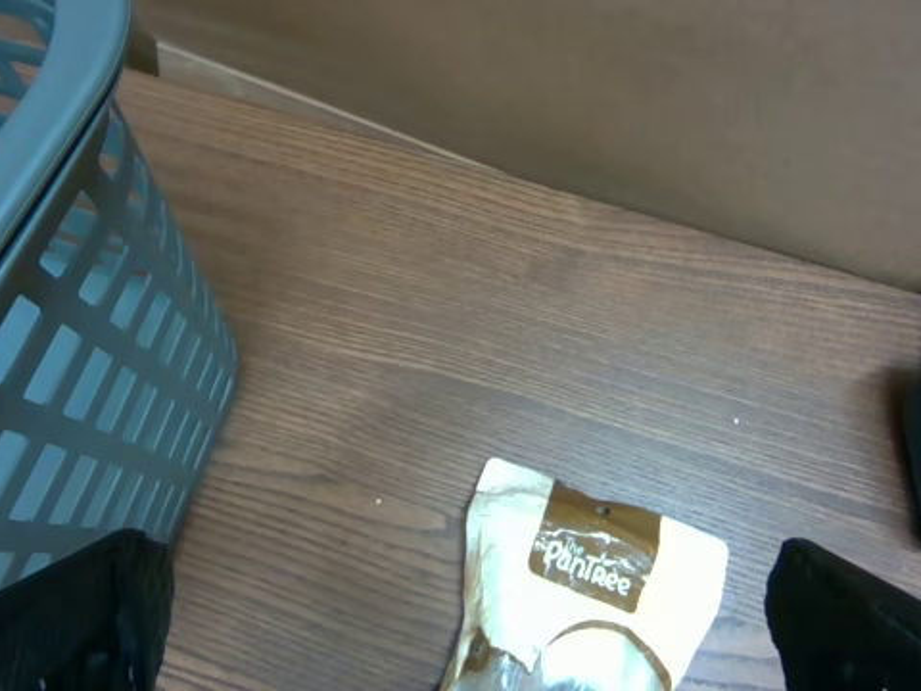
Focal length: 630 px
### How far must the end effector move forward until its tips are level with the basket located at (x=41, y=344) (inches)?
3.8 in in the pointing direction.

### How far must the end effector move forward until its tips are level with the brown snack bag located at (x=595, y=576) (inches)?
7.5 in in the pointing direction.

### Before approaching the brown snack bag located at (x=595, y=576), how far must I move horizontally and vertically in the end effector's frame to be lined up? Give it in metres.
It's 0.076 m to the right and 0.203 m down.

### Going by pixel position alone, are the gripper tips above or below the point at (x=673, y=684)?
In the photo, the gripper tips are above the point at (x=673, y=684).

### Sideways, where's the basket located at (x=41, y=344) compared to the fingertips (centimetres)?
Just about 12.6 cm to the left.

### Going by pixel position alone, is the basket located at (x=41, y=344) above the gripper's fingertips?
Yes.

